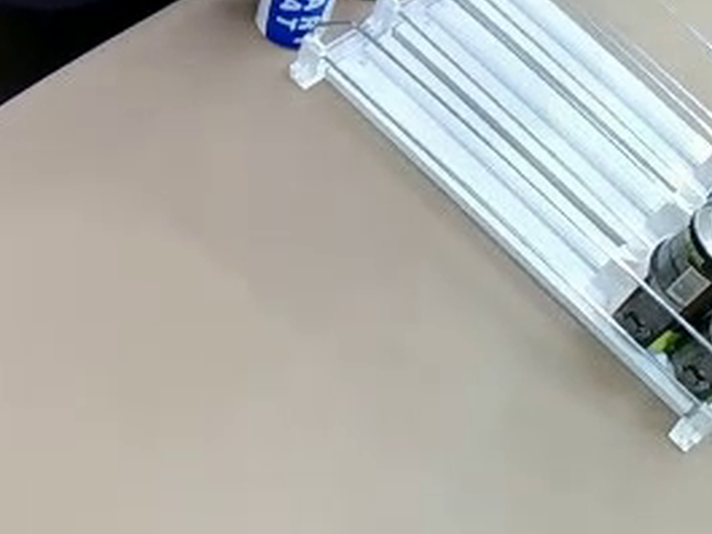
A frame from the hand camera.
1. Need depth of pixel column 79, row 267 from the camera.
57.5 centimeters.
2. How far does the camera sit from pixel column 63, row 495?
51.0 centimeters.
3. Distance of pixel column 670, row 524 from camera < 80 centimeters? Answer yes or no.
Yes.
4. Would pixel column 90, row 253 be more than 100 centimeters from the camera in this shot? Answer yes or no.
No.
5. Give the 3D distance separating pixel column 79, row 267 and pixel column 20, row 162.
8.5 centimeters.
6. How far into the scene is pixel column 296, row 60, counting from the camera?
67.0 centimeters.
